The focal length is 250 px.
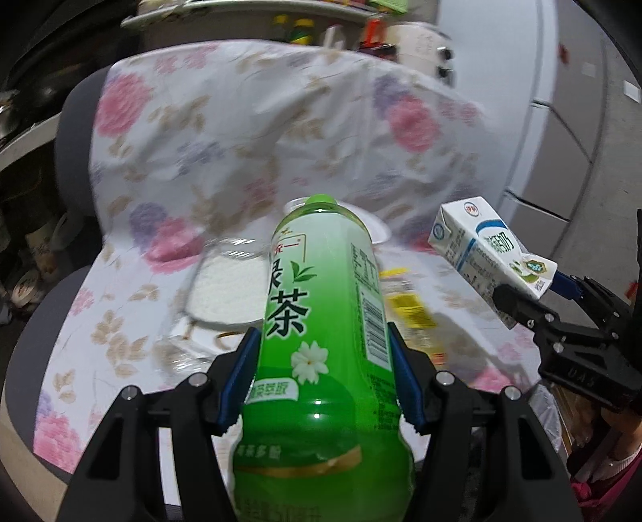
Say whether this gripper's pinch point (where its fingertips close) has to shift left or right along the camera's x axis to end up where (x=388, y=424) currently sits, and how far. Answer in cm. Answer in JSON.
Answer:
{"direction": "right", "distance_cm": 2.3}

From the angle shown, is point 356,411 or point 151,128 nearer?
point 356,411

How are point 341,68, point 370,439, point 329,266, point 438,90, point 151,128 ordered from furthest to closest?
point 438,90 > point 341,68 > point 151,128 > point 329,266 > point 370,439

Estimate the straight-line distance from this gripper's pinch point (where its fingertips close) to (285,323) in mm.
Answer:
44

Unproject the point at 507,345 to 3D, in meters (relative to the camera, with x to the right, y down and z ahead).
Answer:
(0.280, 0.110, 0.278)

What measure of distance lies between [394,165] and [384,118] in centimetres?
8.5

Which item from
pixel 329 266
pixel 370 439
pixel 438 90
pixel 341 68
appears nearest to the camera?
pixel 370 439

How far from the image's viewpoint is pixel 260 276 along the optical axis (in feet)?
0.992

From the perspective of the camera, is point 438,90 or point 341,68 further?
point 438,90

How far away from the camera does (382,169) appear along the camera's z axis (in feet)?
1.261

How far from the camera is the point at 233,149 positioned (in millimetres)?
300

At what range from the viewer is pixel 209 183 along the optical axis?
0.314 m

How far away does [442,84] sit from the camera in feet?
1.130

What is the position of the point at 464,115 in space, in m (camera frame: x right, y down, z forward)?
(0.292, -0.314, 0.360)

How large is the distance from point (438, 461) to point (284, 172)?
1.226ft

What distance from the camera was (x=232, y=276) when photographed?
11.58 inches

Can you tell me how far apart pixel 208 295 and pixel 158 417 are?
0.208 meters

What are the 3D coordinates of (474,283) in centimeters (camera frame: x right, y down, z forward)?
(11.7, 1.0, 16.1)

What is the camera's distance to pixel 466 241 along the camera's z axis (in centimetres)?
15.8

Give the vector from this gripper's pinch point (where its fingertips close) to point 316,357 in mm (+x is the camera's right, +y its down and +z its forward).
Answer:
(-1, -7, -53)

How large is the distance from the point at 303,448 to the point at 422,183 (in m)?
0.456

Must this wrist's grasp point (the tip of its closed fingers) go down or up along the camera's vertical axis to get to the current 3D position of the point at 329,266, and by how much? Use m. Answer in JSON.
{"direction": "up", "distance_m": 0.037}

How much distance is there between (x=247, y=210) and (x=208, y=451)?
1.179ft

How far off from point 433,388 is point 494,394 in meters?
0.027

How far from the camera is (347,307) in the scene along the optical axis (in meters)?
0.093

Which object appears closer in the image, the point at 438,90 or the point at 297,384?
the point at 297,384

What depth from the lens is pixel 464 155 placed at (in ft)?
1.287
